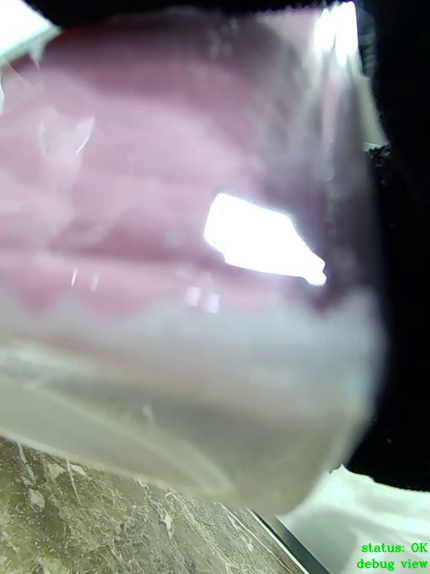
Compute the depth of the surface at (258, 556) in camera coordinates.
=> about 37.9 centimetres
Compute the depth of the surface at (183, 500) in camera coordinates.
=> about 35.8 centimetres
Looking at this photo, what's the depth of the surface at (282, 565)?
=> about 40.2 centimetres
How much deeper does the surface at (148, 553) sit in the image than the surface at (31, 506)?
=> about 4.3 centimetres
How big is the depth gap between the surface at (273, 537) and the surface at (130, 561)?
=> about 22.5 centimetres
